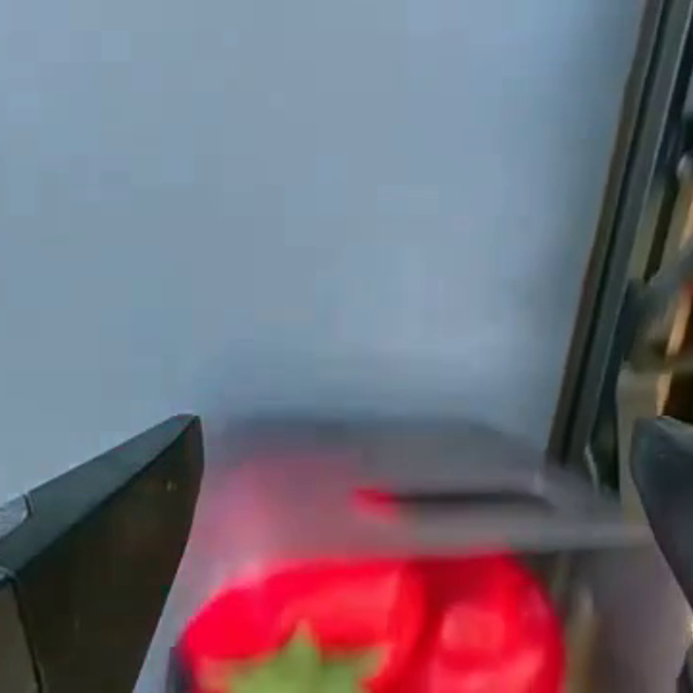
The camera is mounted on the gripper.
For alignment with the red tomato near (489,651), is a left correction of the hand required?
nope
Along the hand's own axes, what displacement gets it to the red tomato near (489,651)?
right by 2.0 cm, down by 8.8 cm, forward by 4.0 cm
